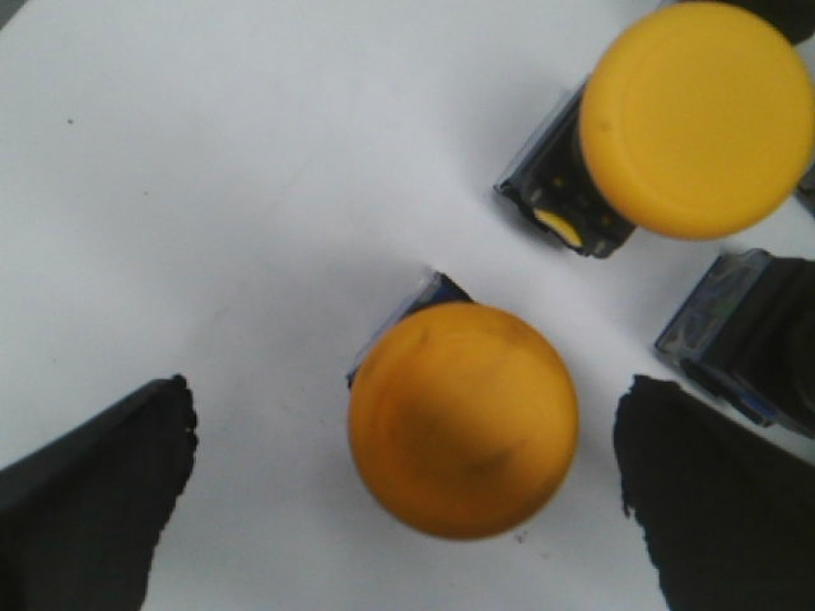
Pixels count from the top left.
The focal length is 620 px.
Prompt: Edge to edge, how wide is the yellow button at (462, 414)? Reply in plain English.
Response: The span of the yellow button at (462, 414) from edge to edge is 3.8 centimeters.

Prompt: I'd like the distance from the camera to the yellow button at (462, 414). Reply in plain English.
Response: The distance between the lens and the yellow button at (462, 414) is 10.1 centimeters.

